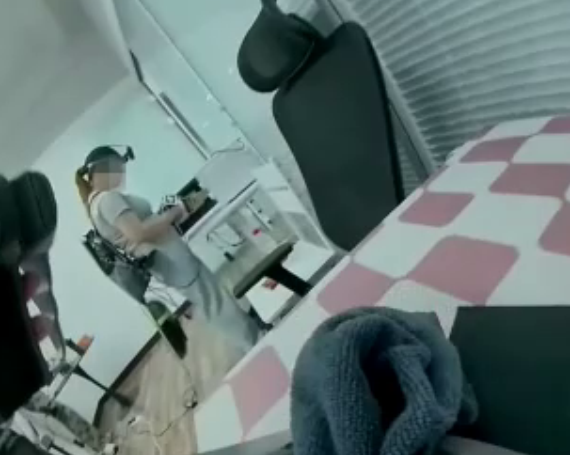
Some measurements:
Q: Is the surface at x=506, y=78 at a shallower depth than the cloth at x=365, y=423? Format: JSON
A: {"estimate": false}
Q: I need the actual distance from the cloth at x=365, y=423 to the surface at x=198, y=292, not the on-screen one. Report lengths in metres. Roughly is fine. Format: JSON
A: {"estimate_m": 1.58}
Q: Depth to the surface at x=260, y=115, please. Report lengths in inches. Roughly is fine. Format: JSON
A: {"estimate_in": 49}
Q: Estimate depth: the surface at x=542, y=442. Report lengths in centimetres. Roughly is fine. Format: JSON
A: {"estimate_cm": 6}
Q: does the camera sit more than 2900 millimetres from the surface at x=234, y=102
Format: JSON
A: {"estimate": false}
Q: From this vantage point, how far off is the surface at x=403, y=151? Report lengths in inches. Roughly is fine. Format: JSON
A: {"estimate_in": 25}
